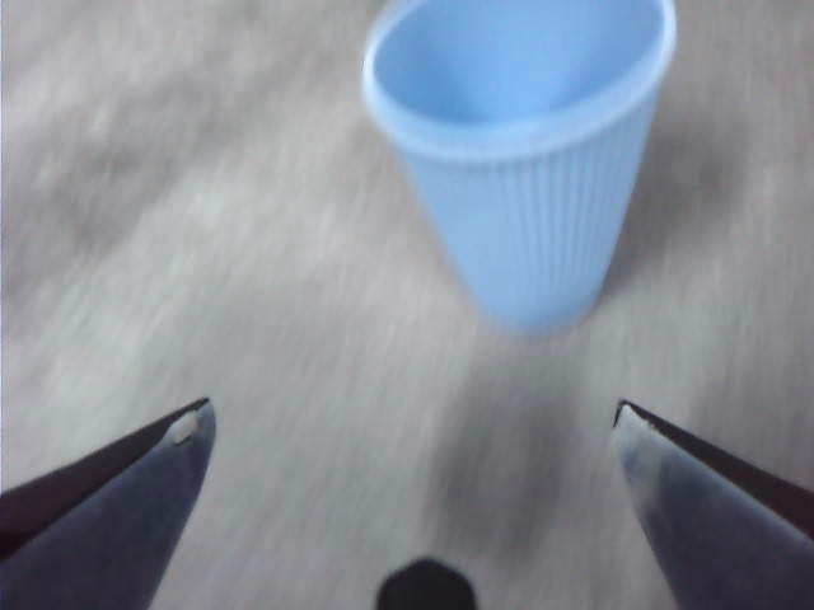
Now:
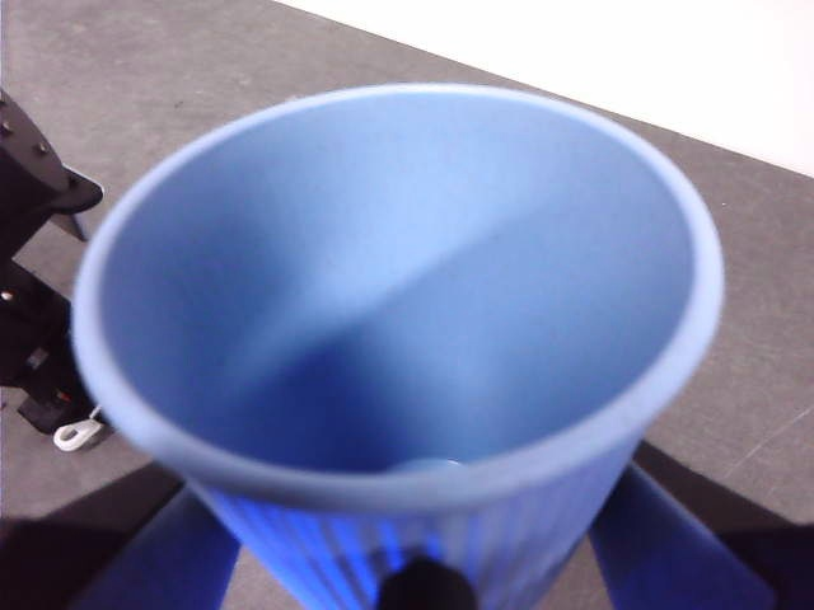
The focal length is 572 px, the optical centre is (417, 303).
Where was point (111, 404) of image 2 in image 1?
moved
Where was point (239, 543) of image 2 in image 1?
on the gripper
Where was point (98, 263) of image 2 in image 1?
moved
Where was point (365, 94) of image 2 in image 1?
out of view
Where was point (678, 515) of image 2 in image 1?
on the gripper
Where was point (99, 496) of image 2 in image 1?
on the gripper
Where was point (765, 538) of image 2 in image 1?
on the gripper
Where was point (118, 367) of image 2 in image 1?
moved
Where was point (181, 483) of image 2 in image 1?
on the gripper
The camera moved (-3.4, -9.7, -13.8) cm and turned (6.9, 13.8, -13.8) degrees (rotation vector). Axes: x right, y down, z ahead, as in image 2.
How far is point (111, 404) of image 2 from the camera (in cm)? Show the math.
Same point in image 1: it moved, so can't triangulate
Depth by eye ≈ 6.0 cm
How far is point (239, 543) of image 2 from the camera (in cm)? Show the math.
Same point in image 1: it moves with the camera, so can't triangulate
Depth by eye ≈ 11.1 cm
